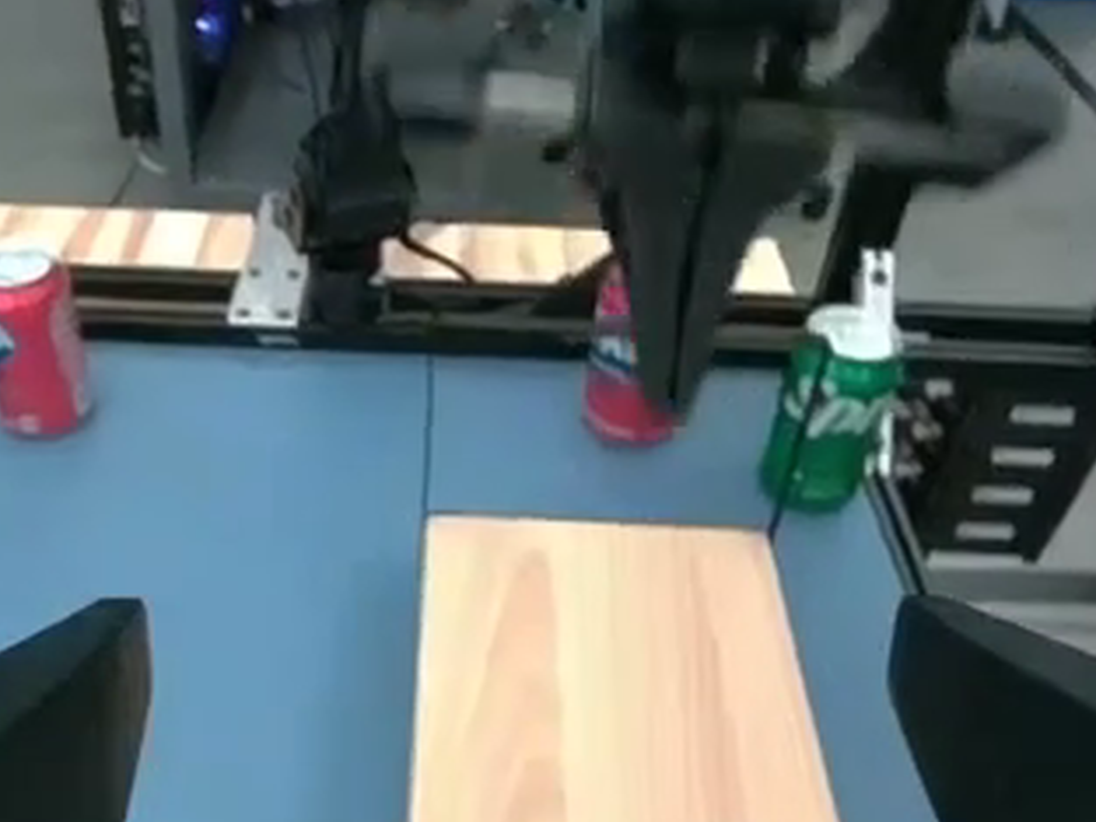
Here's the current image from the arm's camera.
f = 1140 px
Measured along its longest side, the green can at (845, 369) is about 5.2 in.
Measured across, the green can at (845, 369) comes to 2.4 in.
The red can at (22, 313) lies at roughly 27.7 in from the camera.
